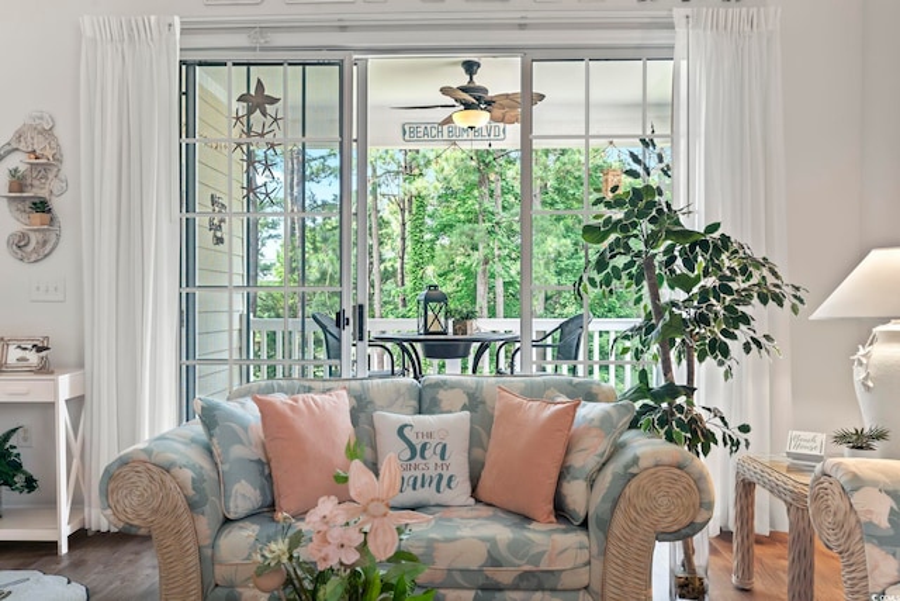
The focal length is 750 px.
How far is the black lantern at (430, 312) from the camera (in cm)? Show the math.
Endpoints: (432, 284), (433, 334)
True size ≈ 35.5 cm
Size in the image = √((433 − 432)² + (334 − 284)²) = 50 px
Distance from the camera = focal length × true size / size in the image = 750 × 35.5 / 50 = 532.5 cm
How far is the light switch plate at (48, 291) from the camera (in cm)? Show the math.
Endpoints: (30, 289), (66, 289)
True size ≈ 18.9 cm
Size in the image = 66 − 30 = 36 px
Distance from the camera = focal length × true size / size in the image = 750 × 18.9 / 36 = 393.7 cm
